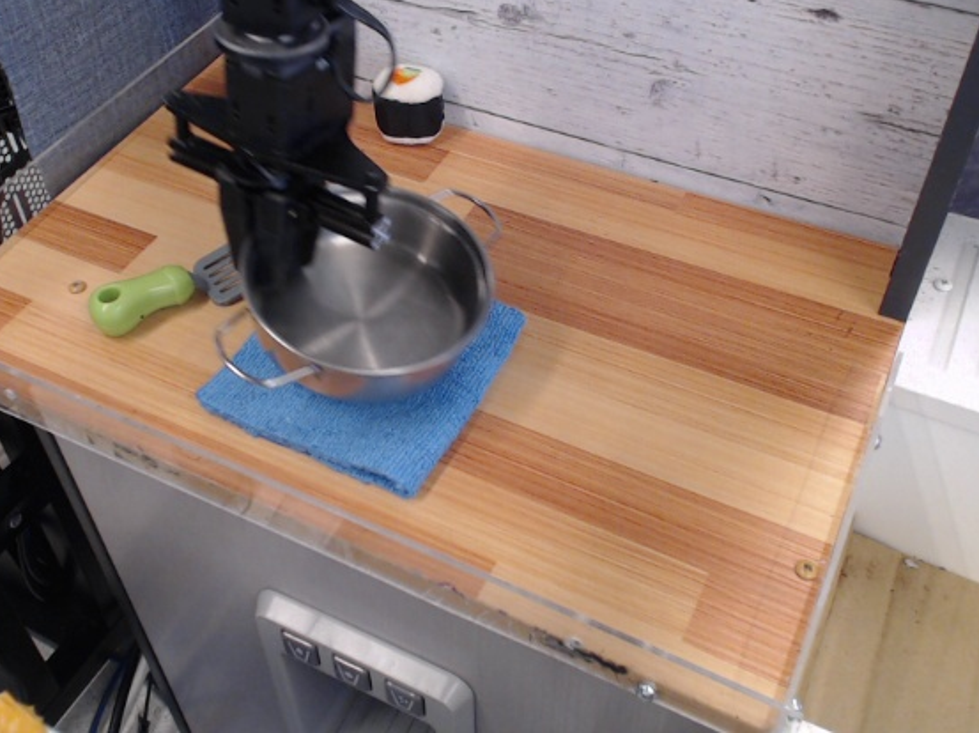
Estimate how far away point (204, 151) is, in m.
0.436
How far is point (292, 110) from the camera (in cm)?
39.5
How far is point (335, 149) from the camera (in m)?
0.410
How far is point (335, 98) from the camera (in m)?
0.416
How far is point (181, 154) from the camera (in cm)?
44.2
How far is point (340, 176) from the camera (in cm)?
39.5
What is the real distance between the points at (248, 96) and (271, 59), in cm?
2.5
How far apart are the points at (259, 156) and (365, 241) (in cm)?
5.1
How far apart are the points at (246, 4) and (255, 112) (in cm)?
4.1
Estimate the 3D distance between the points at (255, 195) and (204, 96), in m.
0.046
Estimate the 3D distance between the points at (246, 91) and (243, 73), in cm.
0.7
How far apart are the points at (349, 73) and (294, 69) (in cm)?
3.6
